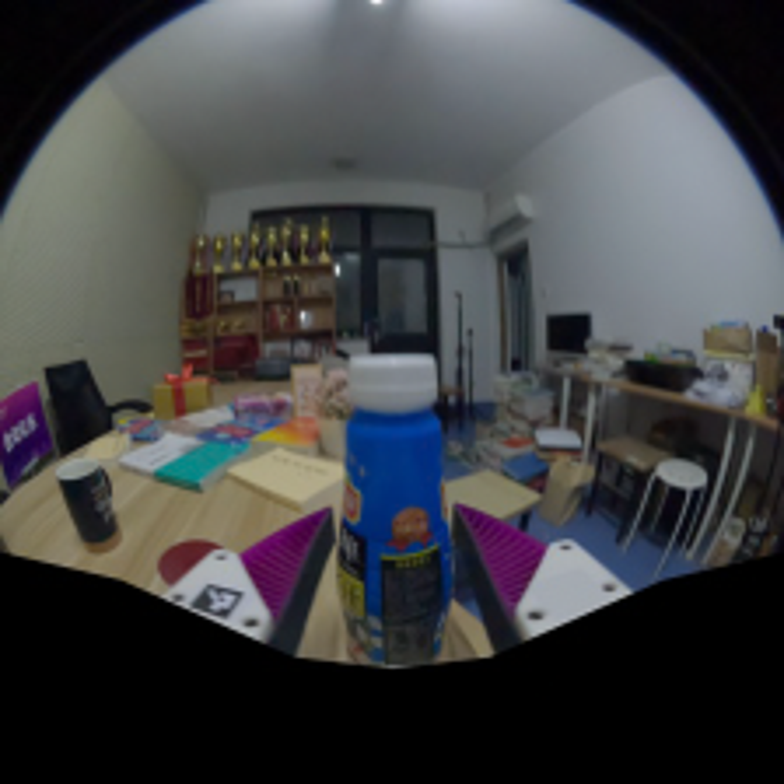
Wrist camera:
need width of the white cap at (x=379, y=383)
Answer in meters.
0.020 m
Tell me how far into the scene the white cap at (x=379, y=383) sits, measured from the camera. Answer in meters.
0.106 m
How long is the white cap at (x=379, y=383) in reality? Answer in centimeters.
3.1 cm
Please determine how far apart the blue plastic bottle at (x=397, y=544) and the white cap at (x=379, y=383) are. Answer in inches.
2.3 in
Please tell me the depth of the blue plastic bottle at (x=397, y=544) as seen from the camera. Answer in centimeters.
10.2 cm
